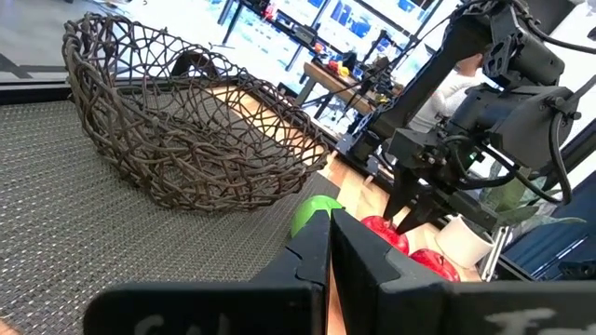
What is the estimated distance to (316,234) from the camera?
0.082 metres

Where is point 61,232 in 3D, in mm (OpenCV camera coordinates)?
(-191, 49, 239)

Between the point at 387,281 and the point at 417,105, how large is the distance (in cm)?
67.1

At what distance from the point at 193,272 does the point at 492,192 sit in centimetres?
59.6

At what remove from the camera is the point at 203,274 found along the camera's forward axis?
11.03 inches

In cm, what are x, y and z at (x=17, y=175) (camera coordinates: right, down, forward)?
(-24.3, 0.4, 25.5)

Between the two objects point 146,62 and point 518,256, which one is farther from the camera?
point 518,256

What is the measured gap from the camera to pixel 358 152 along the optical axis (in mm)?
773

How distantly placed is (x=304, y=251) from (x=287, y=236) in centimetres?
33.0

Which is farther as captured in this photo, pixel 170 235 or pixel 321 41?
pixel 321 41

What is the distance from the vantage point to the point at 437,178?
37.5cm

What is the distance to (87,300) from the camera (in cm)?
21.1

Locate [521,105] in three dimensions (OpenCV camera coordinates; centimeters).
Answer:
(21.3, -6.3, 28.8)

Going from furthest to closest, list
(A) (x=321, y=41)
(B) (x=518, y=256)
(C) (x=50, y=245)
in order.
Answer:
(A) (x=321, y=41)
(B) (x=518, y=256)
(C) (x=50, y=245)

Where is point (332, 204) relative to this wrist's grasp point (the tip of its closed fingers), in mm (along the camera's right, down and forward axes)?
(32, 24, 282)

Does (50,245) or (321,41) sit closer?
(50,245)

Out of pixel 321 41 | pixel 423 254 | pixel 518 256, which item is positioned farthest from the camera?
pixel 321 41

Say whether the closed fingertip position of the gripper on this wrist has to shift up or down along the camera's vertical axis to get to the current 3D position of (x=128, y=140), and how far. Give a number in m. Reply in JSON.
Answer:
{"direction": "up", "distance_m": 0.044}

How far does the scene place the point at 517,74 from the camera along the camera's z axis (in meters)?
0.337

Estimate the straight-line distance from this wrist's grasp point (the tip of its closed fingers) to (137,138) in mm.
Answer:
200

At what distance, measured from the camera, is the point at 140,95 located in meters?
0.460

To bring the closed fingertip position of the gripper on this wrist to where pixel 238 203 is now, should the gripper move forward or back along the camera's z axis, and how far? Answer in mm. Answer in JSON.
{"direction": "forward", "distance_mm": 199}

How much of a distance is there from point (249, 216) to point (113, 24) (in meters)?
0.286

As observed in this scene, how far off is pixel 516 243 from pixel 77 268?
129.15 inches

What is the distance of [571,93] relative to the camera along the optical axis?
0.944ft

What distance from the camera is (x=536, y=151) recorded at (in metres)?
0.299

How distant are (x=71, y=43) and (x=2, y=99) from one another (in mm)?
145
